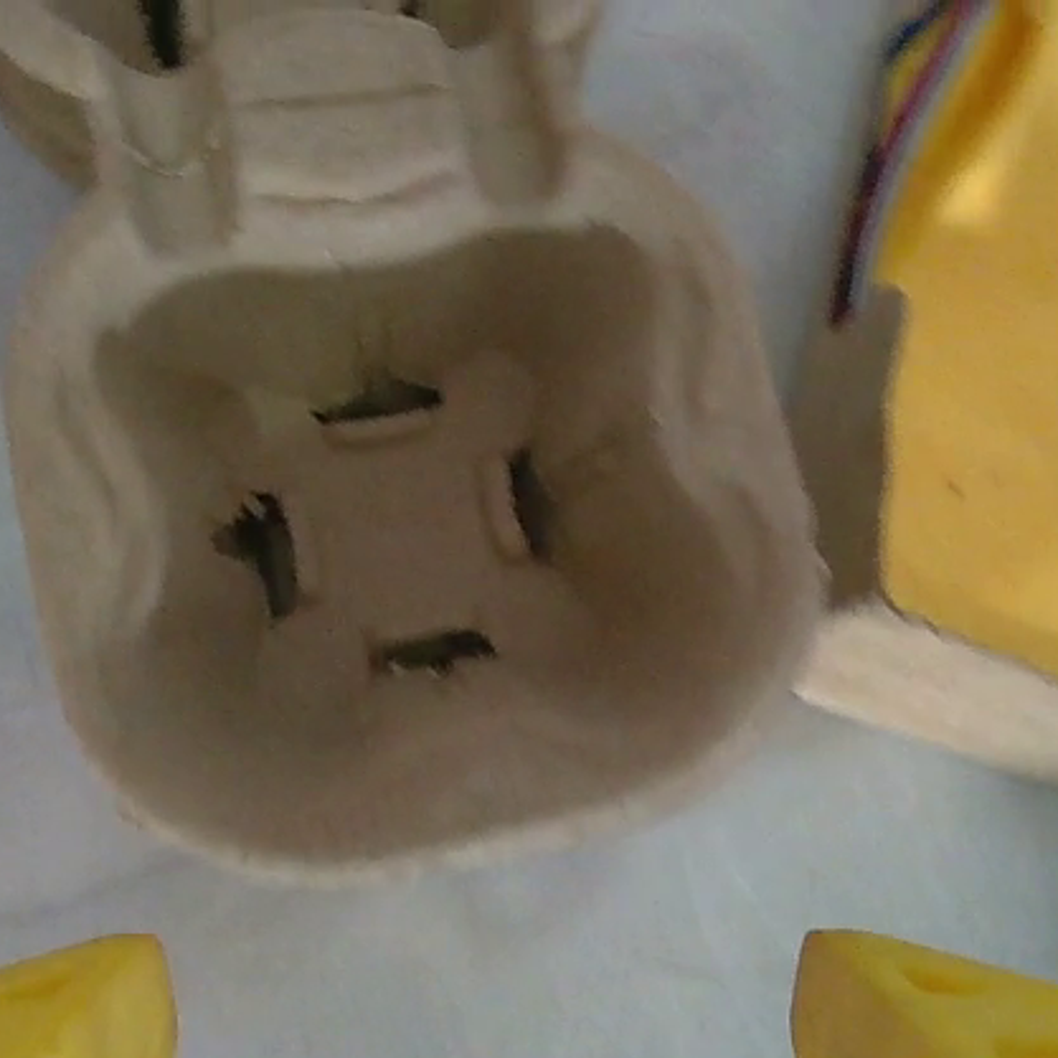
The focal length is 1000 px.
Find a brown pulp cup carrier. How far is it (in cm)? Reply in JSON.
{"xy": [399, 508], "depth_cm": 17.3}
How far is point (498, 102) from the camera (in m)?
0.147
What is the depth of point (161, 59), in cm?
18.0
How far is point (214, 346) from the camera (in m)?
0.157
